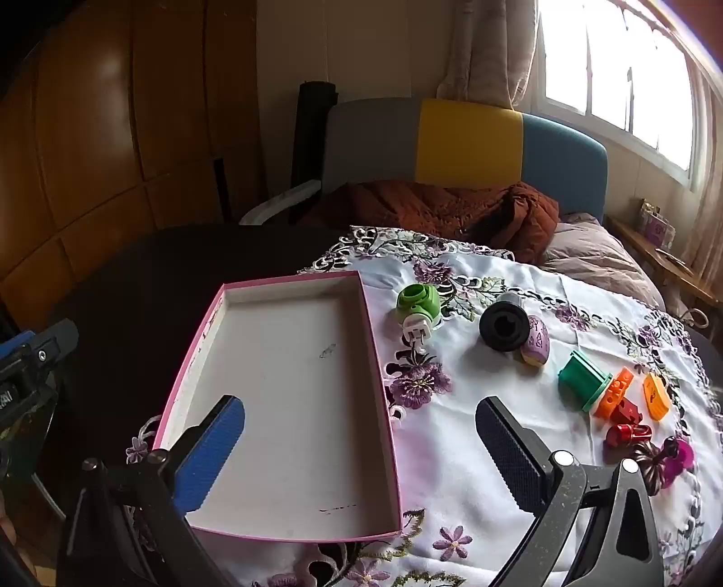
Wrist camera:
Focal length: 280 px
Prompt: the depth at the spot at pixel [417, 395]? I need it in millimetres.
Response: Approximately 243 mm.

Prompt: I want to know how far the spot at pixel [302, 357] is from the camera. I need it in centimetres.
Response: About 28.2 cm from the camera.

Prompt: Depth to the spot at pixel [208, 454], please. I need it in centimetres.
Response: Somewhere near 7.5 cm.

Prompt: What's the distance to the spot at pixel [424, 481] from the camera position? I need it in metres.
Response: The spot at pixel [424, 481] sits about 0.179 m away.

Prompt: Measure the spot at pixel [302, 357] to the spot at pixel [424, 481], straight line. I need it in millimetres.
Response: Roughly 170 mm in a straight line.

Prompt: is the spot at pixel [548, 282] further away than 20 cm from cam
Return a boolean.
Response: True

